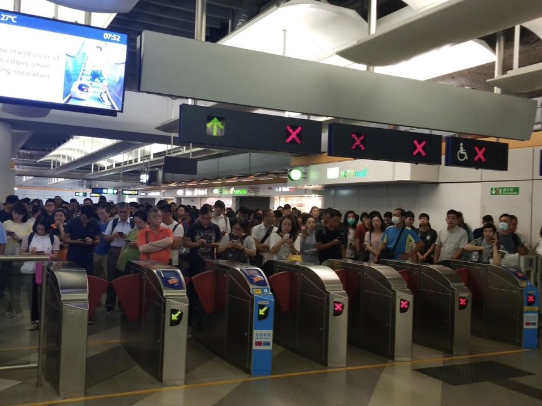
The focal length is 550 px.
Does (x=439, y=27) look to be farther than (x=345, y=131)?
No

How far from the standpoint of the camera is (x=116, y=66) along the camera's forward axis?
507cm

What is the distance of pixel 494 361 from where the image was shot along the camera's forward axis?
5.87m

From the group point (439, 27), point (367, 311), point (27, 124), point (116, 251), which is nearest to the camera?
point (439, 27)

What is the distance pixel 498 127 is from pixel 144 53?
14.4ft

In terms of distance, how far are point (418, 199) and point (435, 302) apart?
4867 millimetres

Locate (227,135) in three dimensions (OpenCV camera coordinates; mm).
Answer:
(-437, -676, 5544)

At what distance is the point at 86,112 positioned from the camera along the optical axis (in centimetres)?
508

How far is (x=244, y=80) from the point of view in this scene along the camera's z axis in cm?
514

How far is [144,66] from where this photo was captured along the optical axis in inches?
183

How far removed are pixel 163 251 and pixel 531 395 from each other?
158 inches

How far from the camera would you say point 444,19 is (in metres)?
4.54

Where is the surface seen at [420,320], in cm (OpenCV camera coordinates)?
(182, 143, 666)

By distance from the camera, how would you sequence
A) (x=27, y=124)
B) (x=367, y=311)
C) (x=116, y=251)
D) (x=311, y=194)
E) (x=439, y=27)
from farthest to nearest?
(x=311, y=194)
(x=27, y=124)
(x=116, y=251)
(x=367, y=311)
(x=439, y=27)

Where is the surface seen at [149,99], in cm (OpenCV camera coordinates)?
(-218, -185, 993)

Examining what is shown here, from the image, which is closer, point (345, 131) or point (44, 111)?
point (345, 131)

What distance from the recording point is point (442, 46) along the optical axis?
5.06 meters

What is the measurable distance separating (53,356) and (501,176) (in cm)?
759

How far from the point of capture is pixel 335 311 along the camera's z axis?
542 centimetres

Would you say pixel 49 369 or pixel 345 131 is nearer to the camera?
pixel 49 369

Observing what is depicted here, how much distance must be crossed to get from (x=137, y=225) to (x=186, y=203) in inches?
727

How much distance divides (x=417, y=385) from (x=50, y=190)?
116 ft

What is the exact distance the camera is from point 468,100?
21.4ft
